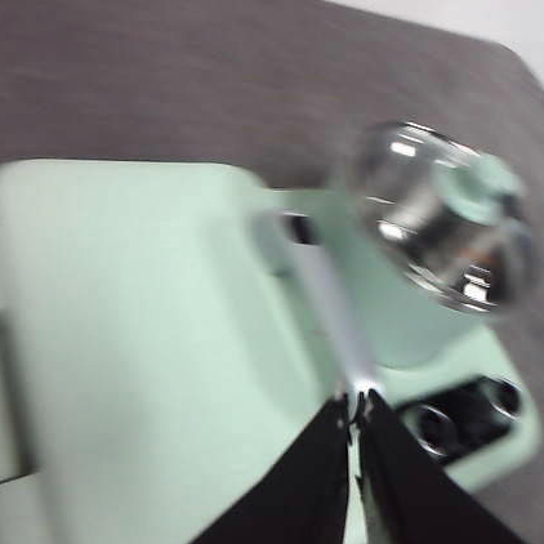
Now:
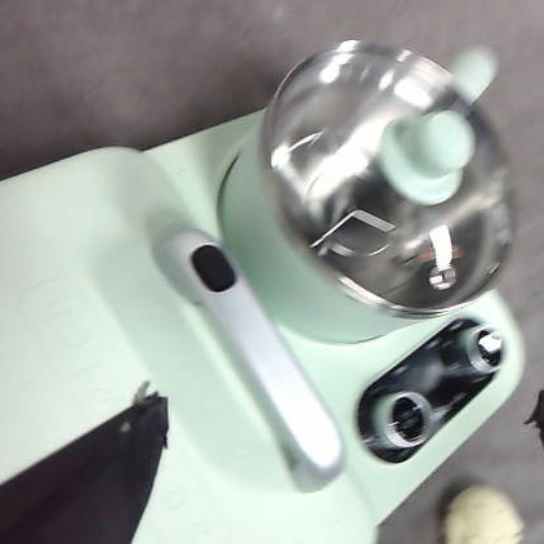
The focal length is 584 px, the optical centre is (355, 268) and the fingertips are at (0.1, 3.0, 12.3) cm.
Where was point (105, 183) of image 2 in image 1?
[218, 182]
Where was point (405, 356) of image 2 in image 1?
[436, 393]
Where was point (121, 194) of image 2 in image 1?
[230, 191]
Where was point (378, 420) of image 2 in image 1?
[408, 427]
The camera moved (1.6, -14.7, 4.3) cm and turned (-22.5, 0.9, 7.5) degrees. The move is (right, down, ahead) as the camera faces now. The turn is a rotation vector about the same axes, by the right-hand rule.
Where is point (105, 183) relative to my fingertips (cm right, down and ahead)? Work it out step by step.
Same point in image 1: (218, 182)
Lens distortion: small
Corrected for the turn = (218, 182) rotated by (22.5, -0.9, -7.5) degrees = (159, -57)
Disparity in y = -57 - 183 = -240 px
Pixels from centre = -57 - 268 = -325 px
Depth = (focal length * move down - pixels from centre * move ahead) / disparity = (584 * (-14.7) - (-325) * 4.3) / (-240) = (-8584.8 - (-1397.5)) / (-240) = -7187.3 / (-240) = 29.9 cm
Right of the camera = (x - centre x) * depth / focal length = (105 - 355) * 29.9 / 584 = -12.8 cm
Down from the camera = (y - centre y) * depth / focal length = (183 - 268) * 29.9 / 584 = -4.4 cm
From the fingertips = (right, down, depth) - fingertips = (-12.8, -4.4, 29.9) - (0.1, 3.0, 12.3) = (-12.9, -7.4, 17.6) cm
Between the fingers? no
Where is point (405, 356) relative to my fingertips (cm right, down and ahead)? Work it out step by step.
Same point in image 1: (436, 393)
Lens distortion: small
Corrected for the turn = (436, 393) rotated by (22.5, -0.9, -7.5) degrees = (427, 150)
Disparity in y = 150 - 356 = -206 px
Pixels from centre = 150 - 268 = -118 px
Depth = (focal length * move down - pixels from centre * move ahead) / disparity = (584 * (-14.7) - (-118) * 4.3) / (-206) = (-8584.8 - (-507.4)) / (-206) = -8077.4 / (-206) = 39.2 cm
Right of the camera = (x - centre x) * depth / focal length = (405 - 355) * 39.2 / 584 = 3.4 cm
Down from the camera = (y - centre y) * depth / focal length = (356 - 268) * 39.2 / 584 = 5.9 cm
From the fingertips = (right, down, depth) - fingertips = (3.4, 5.9, 39.2) - (0.1, 3.0, 12.3) = (3.3, 2.9, 26.9) cm
Between the fingers? no
